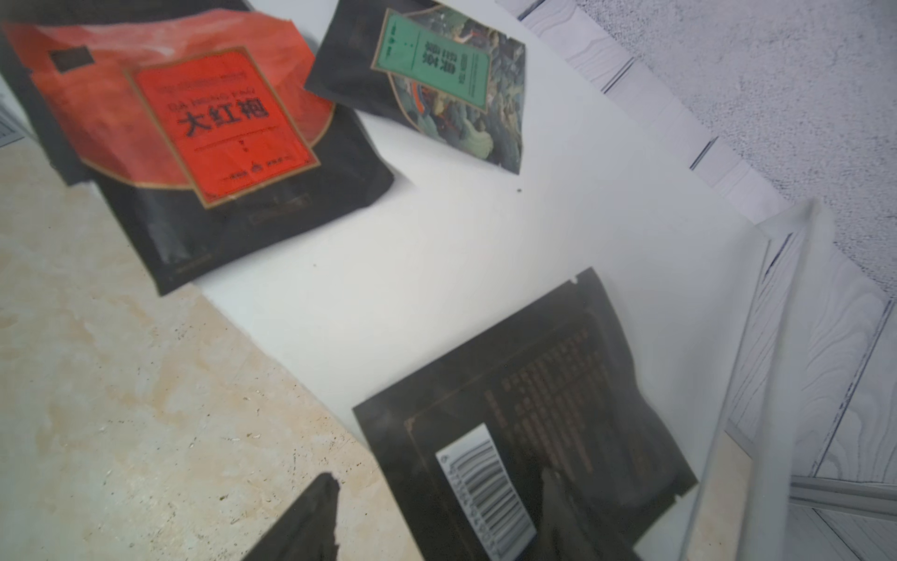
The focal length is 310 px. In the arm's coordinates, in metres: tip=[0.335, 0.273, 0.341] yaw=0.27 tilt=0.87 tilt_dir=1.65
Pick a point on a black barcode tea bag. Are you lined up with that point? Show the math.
Black barcode tea bag: at (558, 389)
Spot straight below the gripper: (444, 478)
Gap right in the image ≈ 0.037 m
Gap up in the image ≈ 0.025 m
Image right, in the arm's axes = (cos(yaw), sin(yaw)) = (cos(0.27), sin(0.27)) = (0.964, 0.267)
Image up, in the arm's axes = (-sin(yaw), cos(yaw)) = (-0.267, 0.964)
Move = gap right × image right + gap up × image up = 0.037 × (0.964, 0.267) + 0.025 × (-0.267, 0.964) = (0.029, 0.034) m
Target = tip + move = (0.335, 0.273) + (0.029, 0.034) = (0.364, 0.307) m
Distance to move = √(0.029² + 0.034²) = 0.045 m
Lined up (within 0.02 m)? 0.045 ≥ 0.02, so no
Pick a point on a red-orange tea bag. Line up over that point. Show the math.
Red-orange tea bag: at (217, 121)
Spot straight below the gripper: (444, 478)
Gap right in the image ≈ -0.081 m
Gap up in the image ≈ 0.100 m
Image right, in the arm's axes = (cos(yaw), sin(yaw)) = (cos(0.27), sin(0.27)) = (0.964, 0.267)
Image up, in the arm's axes = (-sin(yaw), cos(yaw)) = (-0.267, 0.964)
Move = gap right × image right + gap up × image up = -0.081 × (0.964, 0.267) + 0.100 × (-0.267, 0.964) = (-0.105, 0.075) m
Target = tip + move = (0.335, 0.273) + (-0.105, 0.075) = (0.230, 0.348) m
Distance to move = √((-0.105)² + 0.075²) = 0.129 m
Lined up before the move (within 0.02 m)? 0.129 ≥ 0.02, so no
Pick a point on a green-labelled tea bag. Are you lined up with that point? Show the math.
Green-labelled tea bag: at (437, 73)
Spot straight below the gripper: (444, 478)
Gap right in the image ≈ -0.008 m
Gap up in the image ≈ 0.147 m
Image right, in the arm's axes = (cos(yaw), sin(yaw)) = (cos(0.27), sin(0.27)) = (0.964, 0.267)
Image up, in the arm's axes = (-sin(yaw), cos(yaw)) = (-0.267, 0.964)
Move = gap right × image right + gap up × image up = -0.008 × (0.964, 0.267) + 0.147 × (-0.267, 0.964) = (-0.047, 0.140) m
Target = tip + move = (0.335, 0.273) + (-0.047, 0.140) = (0.288, 0.413) m
Distance to move = √((-0.047)² + 0.140²) = 0.148 m
Lined up (within 0.02 m)? 0.148 ≥ 0.02, so no
